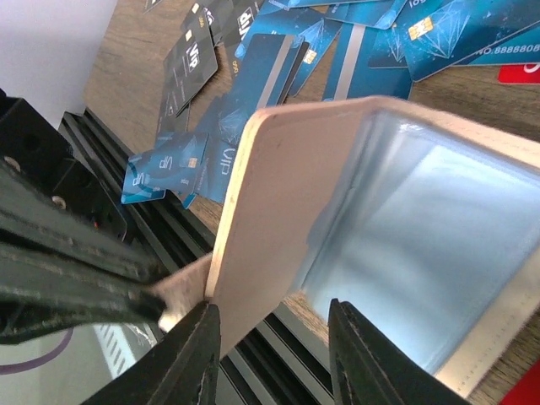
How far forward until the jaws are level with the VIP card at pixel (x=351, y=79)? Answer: Approx. 131 mm
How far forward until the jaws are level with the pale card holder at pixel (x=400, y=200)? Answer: Approx. 55 mm
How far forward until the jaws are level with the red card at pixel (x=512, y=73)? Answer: Approx. 76 mm
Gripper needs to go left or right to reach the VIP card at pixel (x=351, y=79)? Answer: Right
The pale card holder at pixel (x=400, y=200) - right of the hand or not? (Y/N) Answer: Y
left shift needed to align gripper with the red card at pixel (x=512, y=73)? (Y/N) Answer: N
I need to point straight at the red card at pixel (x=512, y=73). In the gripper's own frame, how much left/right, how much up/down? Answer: Right by 100 mm and up by 63 mm
